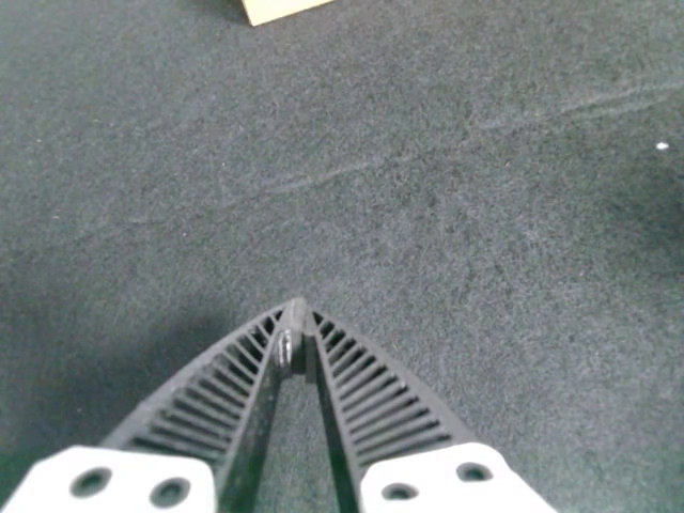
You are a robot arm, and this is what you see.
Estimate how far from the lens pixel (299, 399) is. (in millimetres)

162

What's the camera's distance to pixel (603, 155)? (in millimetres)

188

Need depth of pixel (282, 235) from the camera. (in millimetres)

184

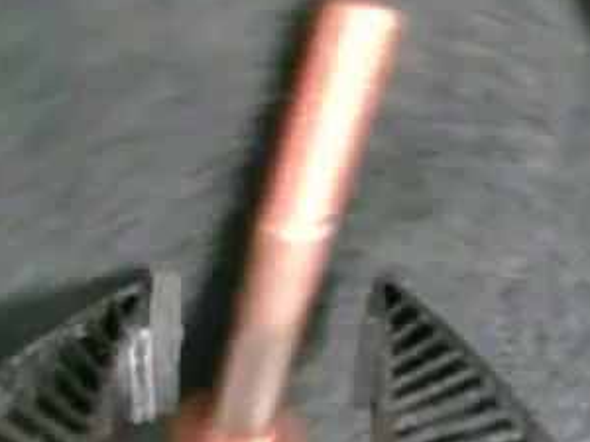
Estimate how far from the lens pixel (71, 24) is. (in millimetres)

103

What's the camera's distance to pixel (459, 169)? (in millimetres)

127

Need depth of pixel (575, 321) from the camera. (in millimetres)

146

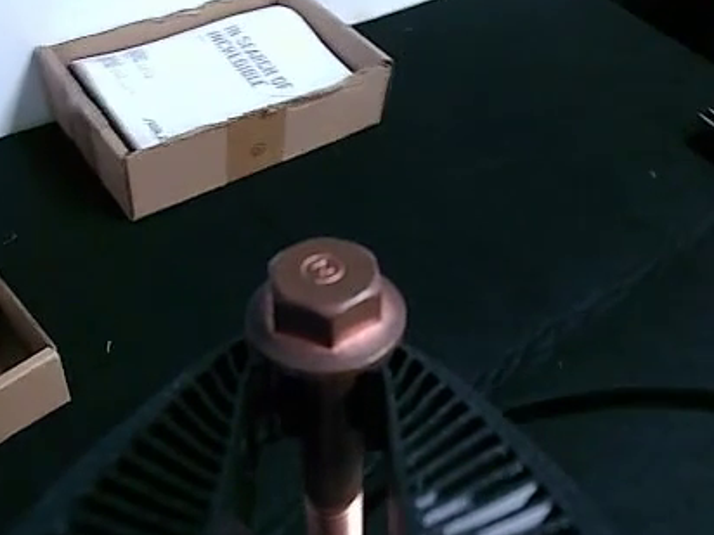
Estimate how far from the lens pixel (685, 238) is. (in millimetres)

462

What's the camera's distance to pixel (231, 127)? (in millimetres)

403

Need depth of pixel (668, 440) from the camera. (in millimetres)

377

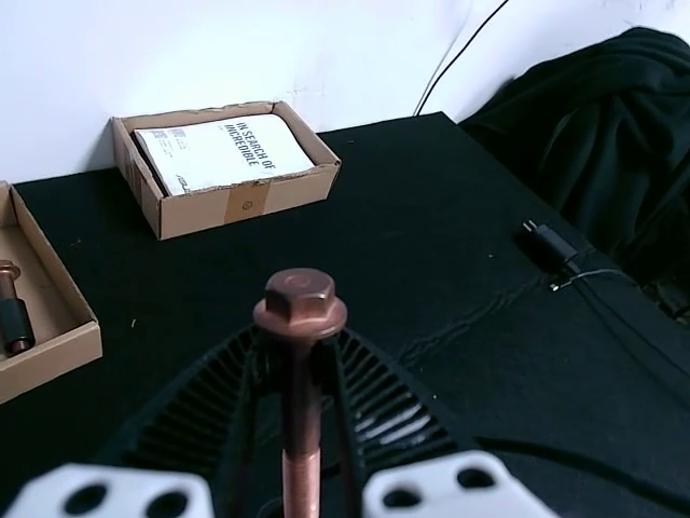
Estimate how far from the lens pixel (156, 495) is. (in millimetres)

70

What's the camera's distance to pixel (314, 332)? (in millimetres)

111

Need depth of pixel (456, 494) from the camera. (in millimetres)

73

